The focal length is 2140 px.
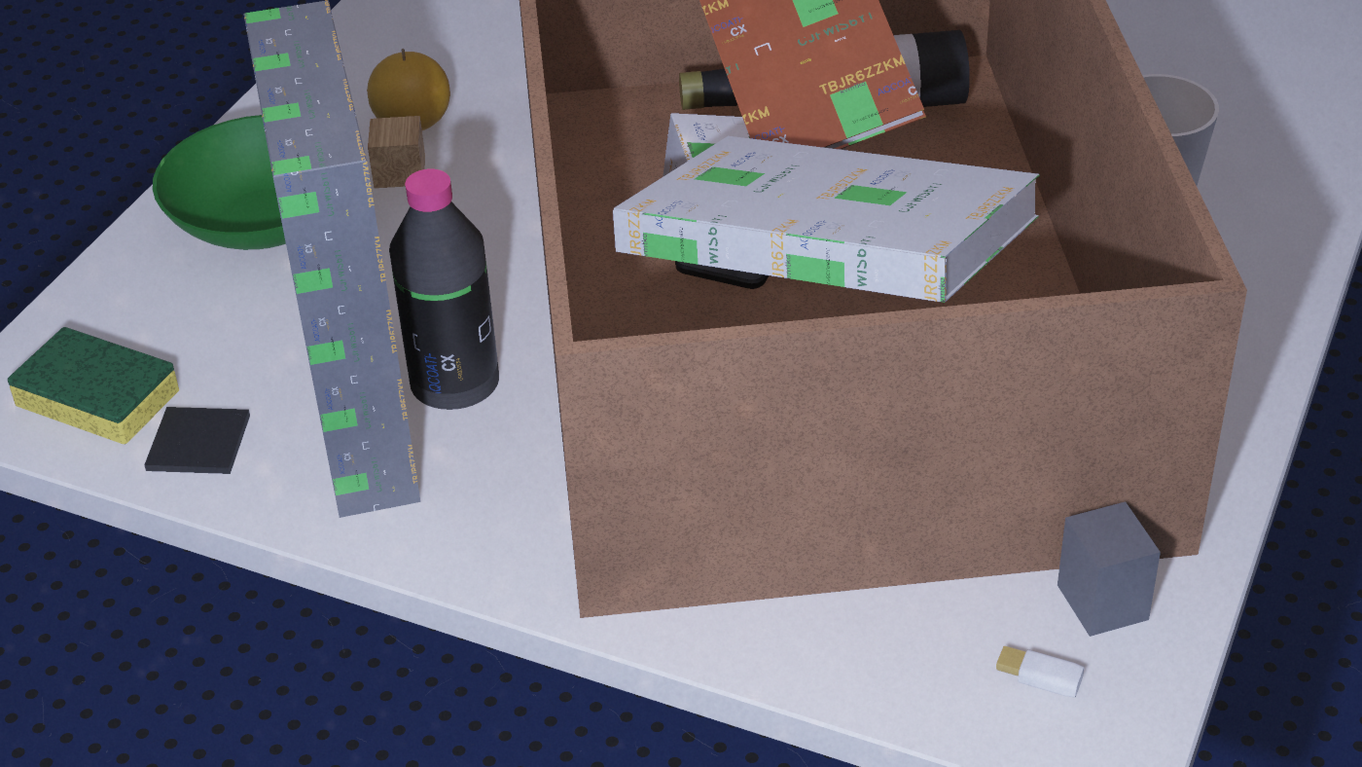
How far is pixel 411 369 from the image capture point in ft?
4.931

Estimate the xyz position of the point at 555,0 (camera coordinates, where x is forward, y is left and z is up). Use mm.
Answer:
(1738, 102, 310)

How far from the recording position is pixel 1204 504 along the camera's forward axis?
1352 mm

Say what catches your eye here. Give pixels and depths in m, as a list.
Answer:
- tile (197, 440): 1.485 m
- block (1107, 568): 1.295 m

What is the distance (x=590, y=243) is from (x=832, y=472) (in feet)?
1.355

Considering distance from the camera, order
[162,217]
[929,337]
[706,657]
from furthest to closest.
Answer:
[162,217] → [706,657] → [929,337]

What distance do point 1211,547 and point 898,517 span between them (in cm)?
21.8

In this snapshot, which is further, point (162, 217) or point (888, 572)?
point (162, 217)

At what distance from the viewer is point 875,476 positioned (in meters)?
1.303

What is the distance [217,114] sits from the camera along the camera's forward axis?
296.5 cm

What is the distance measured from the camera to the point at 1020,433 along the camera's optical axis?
4.240 feet

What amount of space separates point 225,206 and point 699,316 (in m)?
0.402

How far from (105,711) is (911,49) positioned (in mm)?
1072

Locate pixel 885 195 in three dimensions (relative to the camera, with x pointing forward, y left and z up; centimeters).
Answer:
(134.8, -12.9, 11.8)

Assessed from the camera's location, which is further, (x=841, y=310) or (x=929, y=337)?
(x=841, y=310)

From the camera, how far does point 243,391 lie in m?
1.530

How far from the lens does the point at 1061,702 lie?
1295mm

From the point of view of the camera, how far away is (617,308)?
158.3cm
